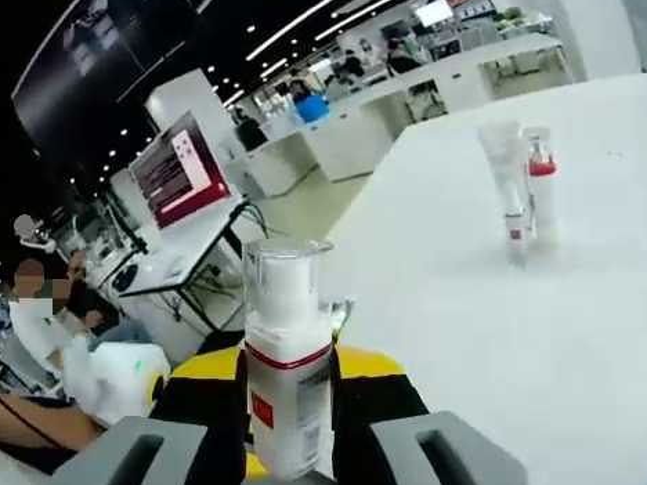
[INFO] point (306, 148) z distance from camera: 12.8 feet.
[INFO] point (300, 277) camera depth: 0.3 feet.
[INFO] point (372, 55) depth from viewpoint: 14.7 feet.
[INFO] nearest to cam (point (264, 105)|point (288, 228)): Point (288, 228).
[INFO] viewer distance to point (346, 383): 0.3 feet.
